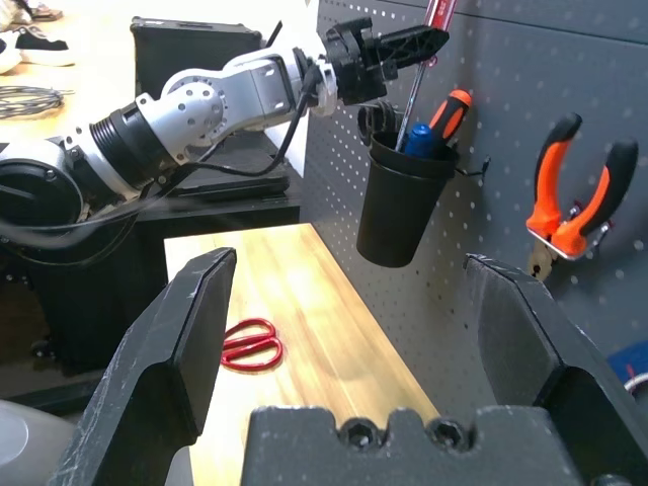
At what distance from the camera does the spot at (x=344, y=280) appear?
A. 43 centimeters B. 69 centimeters
B. 69 centimeters
What's farther from the viewpoint: the spot at (x=228, y=373) or the spot at (x=71, y=114)?
A. the spot at (x=71, y=114) B. the spot at (x=228, y=373)
A. the spot at (x=71, y=114)
At what distance from the camera does the spot at (x=337, y=92) appear?
A. 33 centimeters B. 46 centimeters
A. 33 centimeters
What depth does the camera see the spot at (x=246, y=207) at?
A. 105 centimeters B. 28 centimeters C. 55 centimeters
A. 105 centimeters
Identify the one closer to the camera: the spot at (x=524, y=82) or the spot at (x=311, y=206).
A. the spot at (x=524, y=82) B. the spot at (x=311, y=206)
A. the spot at (x=524, y=82)
what's the real distance the spot at (x=311, y=206) to the spot at (x=337, y=92)
A. 159 centimeters B. 49 centimeters C. 27 centimeters D. 88 centimeters
B. 49 centimeters
What distance is there between the spot at (x=228, y=373) and the spot at (x=246, y=207)?
A. 33 centimeters B. 61 centimeters C. 112 centimeters
B. 61 centimeters
how far apart the spot at (x=71, y=114) and the spot at (x=344, y=280)
A. 78 centimeters B. 37 centimeters
A. 78 centimeters
